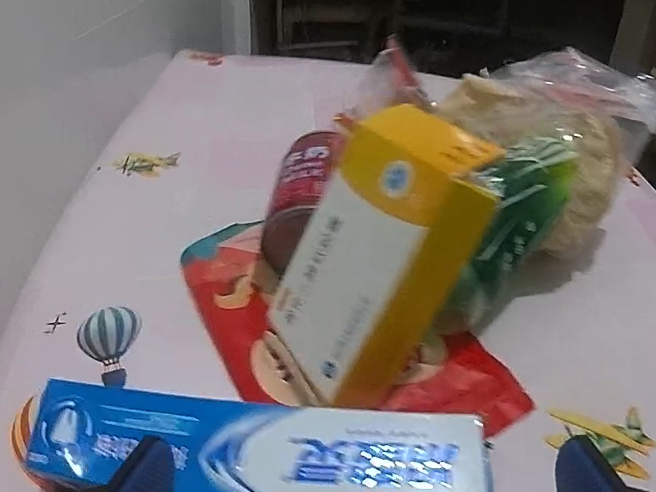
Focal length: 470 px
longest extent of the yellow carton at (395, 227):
5.4 inches
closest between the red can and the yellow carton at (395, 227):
The yellow carton
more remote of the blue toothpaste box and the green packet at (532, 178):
The green packet
